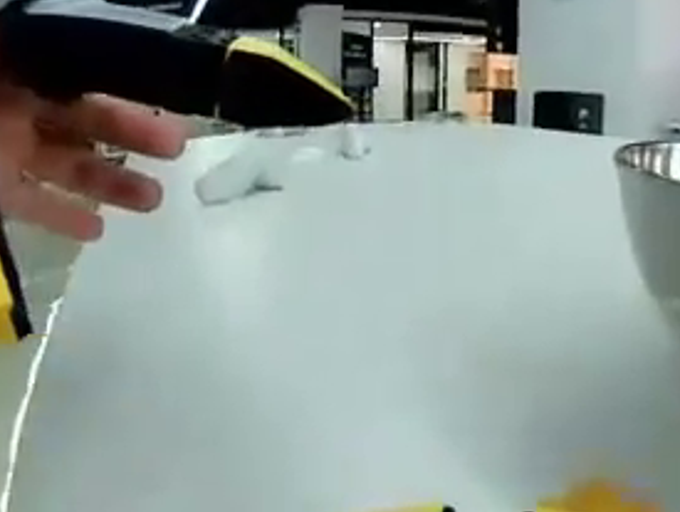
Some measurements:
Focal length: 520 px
> I want to know how far the point at <53, 364> is from the point at <500, 335>. I need it in cm.
22.5
> I want to know how far the point at <550, 60> is from the point at <248, 500>. I need it in cm.
337.9
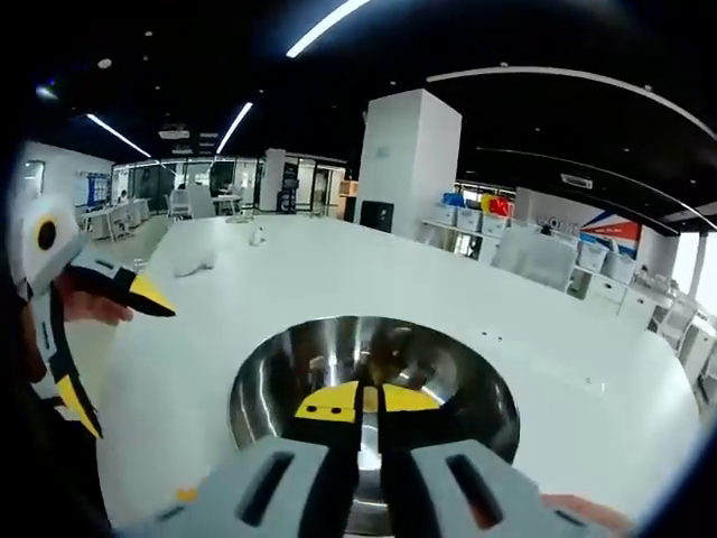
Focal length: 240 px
> I want to know how far the point at <406, 355> is from the point at <410, 100>. I need it in cm.
324.1
> I want to know how far the point at <253, 390> is from the point at <247, 200>. I need it in cm.
717.9
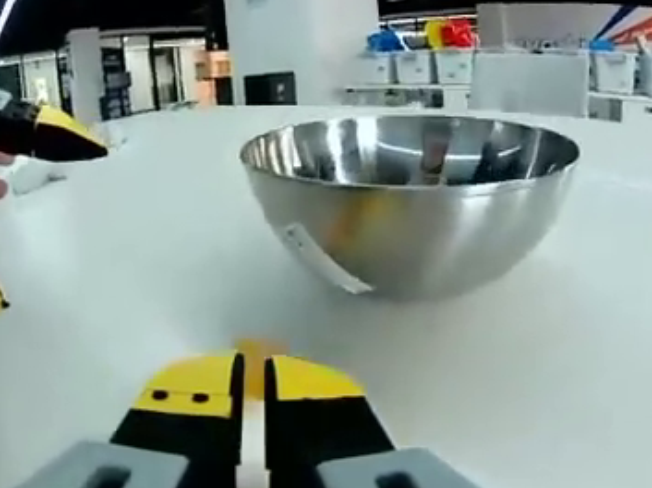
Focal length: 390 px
> I want to know how far the point at <553, 150> is from the point at <447, 37>. I need it in cm.
234.6
> I want to know how far the point at <436, 233> is from the point at <250, 17>. I need it in cm.
335.9
